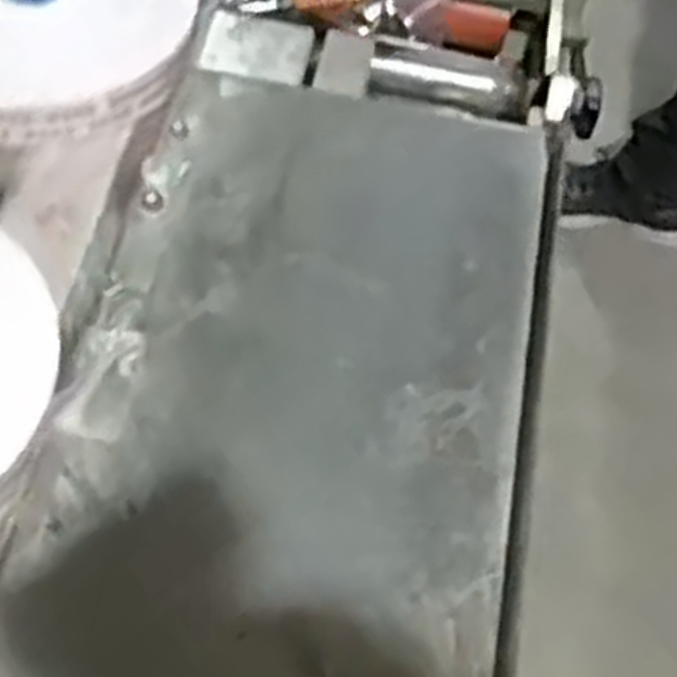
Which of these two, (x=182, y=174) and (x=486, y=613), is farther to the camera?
(x=182, y=174)

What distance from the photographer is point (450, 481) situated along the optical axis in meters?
0.540

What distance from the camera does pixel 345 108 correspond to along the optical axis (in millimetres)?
650

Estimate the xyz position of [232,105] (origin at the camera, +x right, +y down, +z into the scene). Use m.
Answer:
(-0.057, -0.125, 0.638)

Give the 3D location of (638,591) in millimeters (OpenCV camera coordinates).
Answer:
(371, 310, 1487)

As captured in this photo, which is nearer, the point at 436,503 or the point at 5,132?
the point at 436,503

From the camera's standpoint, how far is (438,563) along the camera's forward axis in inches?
20.61

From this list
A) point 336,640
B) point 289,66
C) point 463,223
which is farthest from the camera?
point 289,66

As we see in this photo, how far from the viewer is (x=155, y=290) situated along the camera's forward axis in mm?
581

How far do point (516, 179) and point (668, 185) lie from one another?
1.015 m

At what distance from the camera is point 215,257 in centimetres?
59.8

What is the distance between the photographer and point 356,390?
56.1 cm

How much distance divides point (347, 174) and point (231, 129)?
0.220ft

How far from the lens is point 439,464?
1.779 feet

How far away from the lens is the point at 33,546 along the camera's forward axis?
1.671ft

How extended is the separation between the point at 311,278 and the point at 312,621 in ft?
0.568

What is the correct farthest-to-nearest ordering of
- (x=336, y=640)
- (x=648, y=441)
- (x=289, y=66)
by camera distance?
(x=648, y=441) > (x=289, y=66) > (x=336, y=640)

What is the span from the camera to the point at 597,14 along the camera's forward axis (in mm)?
1792

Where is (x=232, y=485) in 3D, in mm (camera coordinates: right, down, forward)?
(-46, 63, 530)

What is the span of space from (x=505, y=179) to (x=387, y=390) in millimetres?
142

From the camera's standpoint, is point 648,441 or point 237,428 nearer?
point 237,428

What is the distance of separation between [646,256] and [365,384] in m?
1.145

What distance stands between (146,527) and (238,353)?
92 millimetres
